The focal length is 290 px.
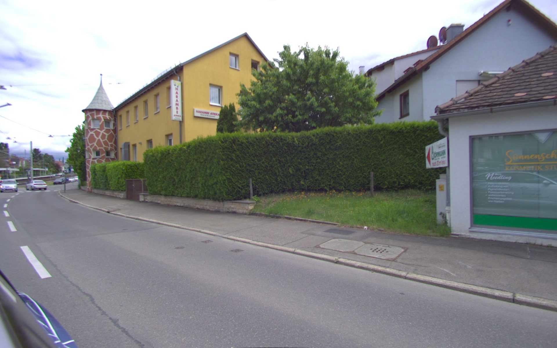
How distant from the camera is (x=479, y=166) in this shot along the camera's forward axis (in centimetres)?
603

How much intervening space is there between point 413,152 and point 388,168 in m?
1.01

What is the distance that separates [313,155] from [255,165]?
216 centimetres

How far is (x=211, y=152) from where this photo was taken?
1142cm

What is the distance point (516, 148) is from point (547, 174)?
0.67 metres

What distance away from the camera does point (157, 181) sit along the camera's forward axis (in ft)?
50.4

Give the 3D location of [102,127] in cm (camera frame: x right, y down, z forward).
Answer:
(-1735, -447, 2929)

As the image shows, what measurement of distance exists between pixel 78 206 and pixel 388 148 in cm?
1802

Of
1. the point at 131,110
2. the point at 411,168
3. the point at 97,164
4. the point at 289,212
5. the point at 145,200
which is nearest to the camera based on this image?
the point at 289,212

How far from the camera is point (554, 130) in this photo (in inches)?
208

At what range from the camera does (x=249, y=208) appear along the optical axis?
33.8 ft

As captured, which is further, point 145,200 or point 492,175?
point 145,200

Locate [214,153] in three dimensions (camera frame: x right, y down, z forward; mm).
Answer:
(-2330, -731, 11286)

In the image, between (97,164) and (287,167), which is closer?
(287,167)

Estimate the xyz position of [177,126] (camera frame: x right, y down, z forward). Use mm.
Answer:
(-6473, -3070, 19493)

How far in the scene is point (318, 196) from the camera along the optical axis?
1063 centimetres

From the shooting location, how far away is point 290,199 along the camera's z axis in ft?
34.9

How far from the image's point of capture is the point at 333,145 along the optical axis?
10.6 metres

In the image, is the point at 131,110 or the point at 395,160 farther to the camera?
the point at 131,110

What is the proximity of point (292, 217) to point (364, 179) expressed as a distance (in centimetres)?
339

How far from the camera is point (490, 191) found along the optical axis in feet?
19.1

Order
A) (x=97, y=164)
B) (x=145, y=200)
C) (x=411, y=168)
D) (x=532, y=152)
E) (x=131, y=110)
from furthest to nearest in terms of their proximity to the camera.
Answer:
(x=97, y=164) > (x=131, y=110) > (x=145, y=200) > (x=411, y=168) > (x=532, y=152)

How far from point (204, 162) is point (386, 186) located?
23.5 ft
